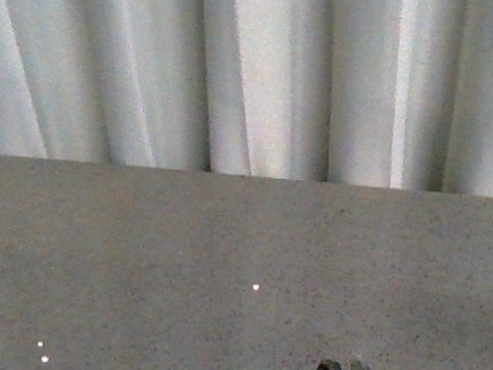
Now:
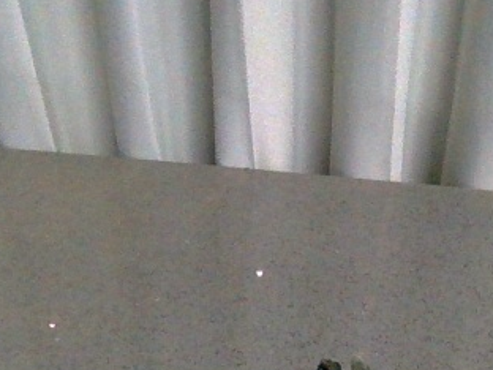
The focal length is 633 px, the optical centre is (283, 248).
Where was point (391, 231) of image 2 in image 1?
[391, 241]
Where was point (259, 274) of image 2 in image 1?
[256, 287]
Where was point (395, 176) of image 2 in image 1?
[395, 183]
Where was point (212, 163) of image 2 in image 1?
[207, 170]
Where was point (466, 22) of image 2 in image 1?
[468, 26]
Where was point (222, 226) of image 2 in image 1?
[217, 237]
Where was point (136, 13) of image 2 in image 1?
[128, 17]
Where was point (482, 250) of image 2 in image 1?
[486, 261]
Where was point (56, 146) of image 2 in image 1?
[46, 152]
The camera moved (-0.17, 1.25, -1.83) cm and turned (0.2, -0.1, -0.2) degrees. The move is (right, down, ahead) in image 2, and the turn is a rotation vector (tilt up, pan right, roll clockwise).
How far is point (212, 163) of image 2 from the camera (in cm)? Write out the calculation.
Same point in image 1: (207, 170)
Lens distortion: small
With the camera's turn undone = (207, 170) rotated by (-0.2, 0.1, 0.2) degrees = (208, 172)
Parallax in y = 172 - 163 = 9 px, too small to triangulate
Depth ≈ 76.7 cm
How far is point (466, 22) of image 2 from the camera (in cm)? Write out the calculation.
Same point in image 1: (468, 26)
Lens distortion: small
With the camera's turn undone = (468, 26) rotated by (-0.2, 0.1, 0.2) degrees = (470, 29)
Parallax in y = 29 - 22 = 7 px, too small to triangulate
Depth ≈ 62.0 cm
